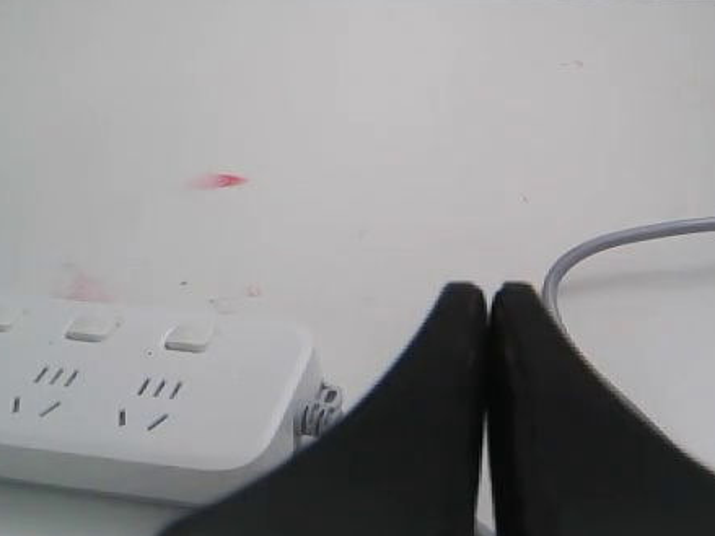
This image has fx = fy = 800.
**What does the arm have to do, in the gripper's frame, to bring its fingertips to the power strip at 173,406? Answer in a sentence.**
That's 10.9 centimeters to the left, 11.2 centimeters down and 14.1 centimeters forward.

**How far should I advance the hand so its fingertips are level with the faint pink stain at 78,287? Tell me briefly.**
24.6 centimeters more.

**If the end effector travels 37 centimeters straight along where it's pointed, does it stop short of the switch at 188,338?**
no

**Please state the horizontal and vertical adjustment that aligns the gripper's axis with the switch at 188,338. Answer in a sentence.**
The in-plane displacement from the gripper axis to the switch at 188,338 amounts to 11.3 centimeters to the left and 10.4 centimeters down.

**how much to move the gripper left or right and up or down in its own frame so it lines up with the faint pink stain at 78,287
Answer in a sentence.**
The in-plane displacement from the gripper axis to the faint pink stain at 78,287 amounts to 19.1 centimeters to the left and 12.3 centimeters down.

